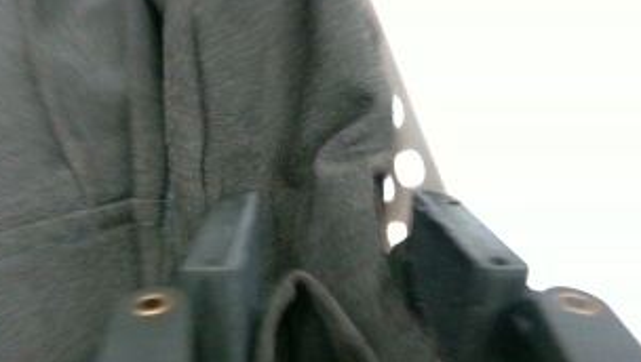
the point at (365, 135) vs the point at (553, 306) depth delta: 45mm
the point at (205, 36) z distance from camera: 128mm
lens-to-point at (7, 186) distance: 130mm
viewer distance to the point at (289, 184): 124mm
range to the point at (148, 209): 135mm
the point at (60, 125) camera range: 139mm
the point at (148, 209) distance from the point at (60, 125): 39mm
